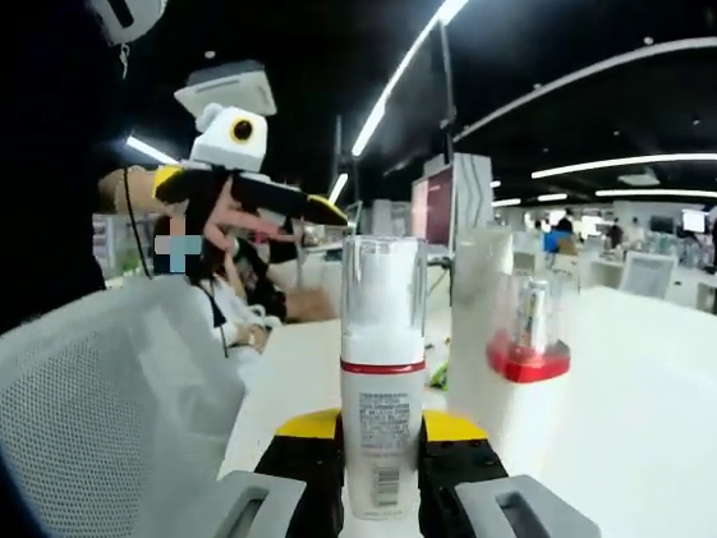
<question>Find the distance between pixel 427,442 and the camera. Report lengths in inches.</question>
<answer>approximately 2.9 in</answer>
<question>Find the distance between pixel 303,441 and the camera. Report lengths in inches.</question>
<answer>approximately 3.0 in</answer>
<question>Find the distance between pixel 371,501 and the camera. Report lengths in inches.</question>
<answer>approximately 3.2 in</answer>
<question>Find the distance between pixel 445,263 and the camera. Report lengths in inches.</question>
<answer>approximately 27.6 in</answer>
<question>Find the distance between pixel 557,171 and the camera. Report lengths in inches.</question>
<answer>approximately 168.5 in</answer>
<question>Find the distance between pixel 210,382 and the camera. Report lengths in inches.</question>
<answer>approximately 10.5 in</answer>
